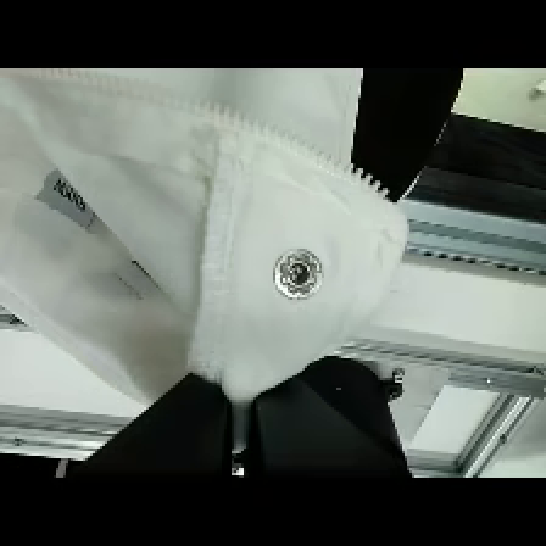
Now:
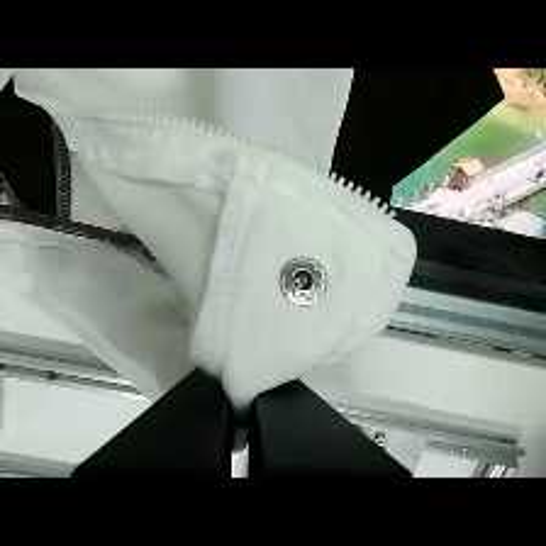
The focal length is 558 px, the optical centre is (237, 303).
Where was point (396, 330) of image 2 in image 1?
[423, 256]
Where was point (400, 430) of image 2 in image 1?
[421, 365]
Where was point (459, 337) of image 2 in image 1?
[495, 261]
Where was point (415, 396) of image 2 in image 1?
[440, 328]
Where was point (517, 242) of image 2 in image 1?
out of view
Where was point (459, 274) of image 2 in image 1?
[502, 188]
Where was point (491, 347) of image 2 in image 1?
[532, 271]
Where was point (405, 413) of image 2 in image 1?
[428, 346]
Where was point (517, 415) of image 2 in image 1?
out of view
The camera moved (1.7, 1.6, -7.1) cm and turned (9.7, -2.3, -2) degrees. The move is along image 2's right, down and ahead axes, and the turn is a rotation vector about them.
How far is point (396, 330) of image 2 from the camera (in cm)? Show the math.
In image 1: (423, 256)
Lens distortion: small
Corrected for the turn = (423, 256) rotated by (-9.7, 2.3, 2) degrees = (448, 358)
Parallax in x = 448 - 396 = 52 px
Pixels from centre = 448 - 237 = 211 px
Depth = (focal length * move right - pixels from centre * move ahead) / parallax = (558 * 1.7 - 211 * (-7.1)) / 52 = (948.6 - (-1498.1)) / 52 = 2446.7 / 52 = 47.1 cm
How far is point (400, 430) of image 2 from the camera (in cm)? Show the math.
In image 1: (421, 365)
Lens distortion: small
Corrected for the turn = (421, 365) rotated by (-9.7, 2.3, 2) degrees = (449, 472)
Parallax in x = 449 - 400 = 49 px
Pixels from centre = 449 - 237 = 212 px
Depth = (focal length * move right - pixels from centre * move ahead) / parallax = (558 * 1.7 - 212 * (-7.1)) / 49 = (948.6 - (-1505.2)) / 49 = 2453.8 / 49 = 50.1 cm
